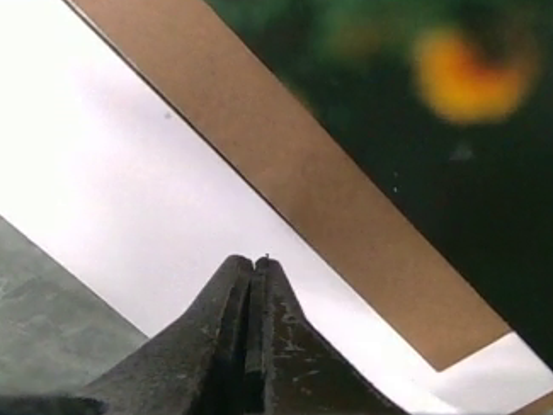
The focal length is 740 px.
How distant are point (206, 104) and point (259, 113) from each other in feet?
0.037

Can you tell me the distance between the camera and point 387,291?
183 mm

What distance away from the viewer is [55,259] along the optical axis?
0.180m

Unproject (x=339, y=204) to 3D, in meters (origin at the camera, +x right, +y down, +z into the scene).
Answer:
(0.014, -0.001, 0.169)

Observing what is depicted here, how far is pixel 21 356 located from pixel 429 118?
12.3 centimetres

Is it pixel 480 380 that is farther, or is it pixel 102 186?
pixel 480 380

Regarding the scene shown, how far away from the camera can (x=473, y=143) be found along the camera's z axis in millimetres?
160

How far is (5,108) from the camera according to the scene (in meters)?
0.158

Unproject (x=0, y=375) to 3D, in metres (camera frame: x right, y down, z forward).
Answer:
(-0.074, 0.045, 0.200)

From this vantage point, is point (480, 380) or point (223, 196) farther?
point (480, 380)

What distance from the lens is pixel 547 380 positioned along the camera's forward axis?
19.9cm

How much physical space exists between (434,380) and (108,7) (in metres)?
0.127

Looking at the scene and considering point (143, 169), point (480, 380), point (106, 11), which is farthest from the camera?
point (480, 380)

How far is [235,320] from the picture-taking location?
0.349ft

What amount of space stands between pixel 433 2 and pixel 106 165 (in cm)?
7.9

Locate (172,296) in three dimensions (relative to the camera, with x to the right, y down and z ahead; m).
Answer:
(-0.026, 0.022, 0.185)

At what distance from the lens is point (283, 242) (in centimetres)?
17.6

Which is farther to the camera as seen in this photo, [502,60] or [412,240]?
[412,240]

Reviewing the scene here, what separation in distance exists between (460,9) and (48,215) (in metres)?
0.103

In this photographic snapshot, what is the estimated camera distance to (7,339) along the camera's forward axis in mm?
193

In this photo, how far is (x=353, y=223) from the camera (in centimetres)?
17.2

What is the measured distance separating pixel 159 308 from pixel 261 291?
0.239 ft

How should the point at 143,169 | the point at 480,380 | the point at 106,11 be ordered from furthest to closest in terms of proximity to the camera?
the point at 480,380
the point at 143,169
the point at 106,11
